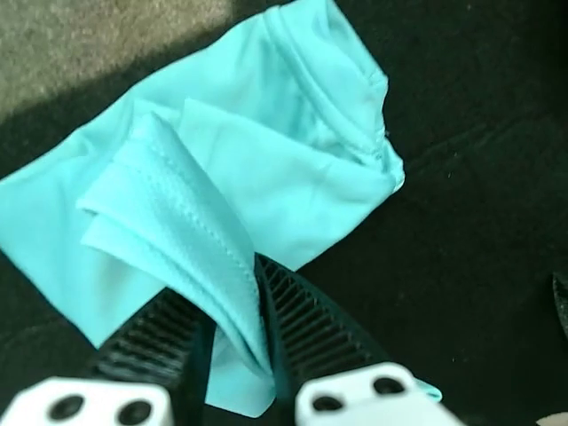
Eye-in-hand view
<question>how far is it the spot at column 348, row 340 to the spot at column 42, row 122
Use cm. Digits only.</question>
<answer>16.3</answer>
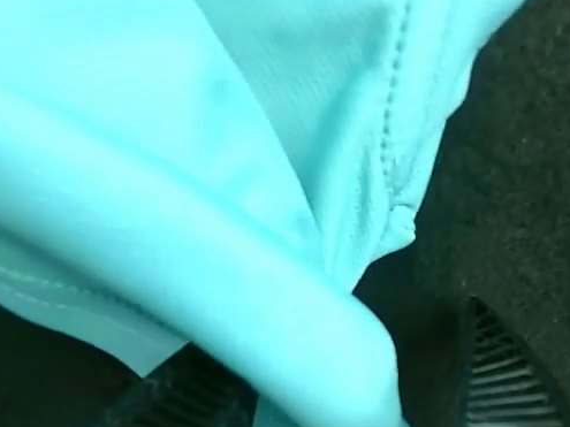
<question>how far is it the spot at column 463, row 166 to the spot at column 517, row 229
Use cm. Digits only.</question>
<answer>2.2</answer>
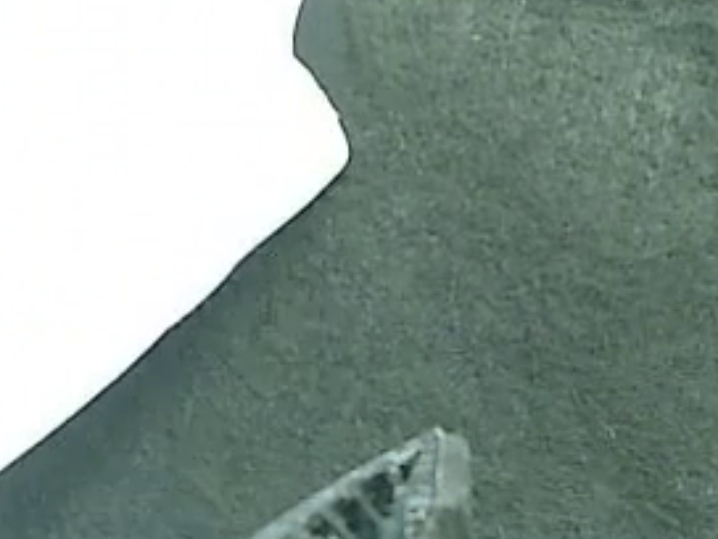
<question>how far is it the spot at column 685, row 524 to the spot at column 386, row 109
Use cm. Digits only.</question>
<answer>9.4</answer>
